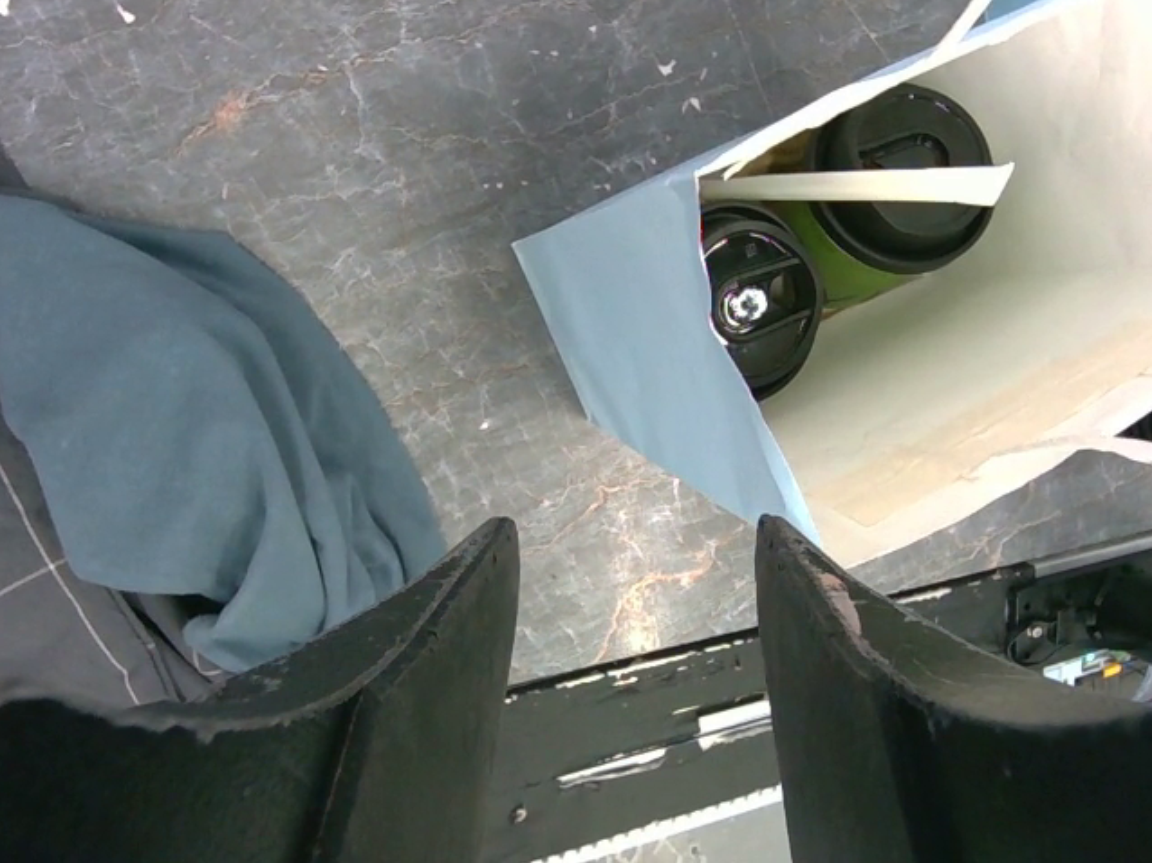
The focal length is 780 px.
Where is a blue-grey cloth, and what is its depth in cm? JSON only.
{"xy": [199, 421], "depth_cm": 30.7}
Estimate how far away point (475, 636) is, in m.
0.108
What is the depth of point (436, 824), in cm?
8.9
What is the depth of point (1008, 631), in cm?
59.0
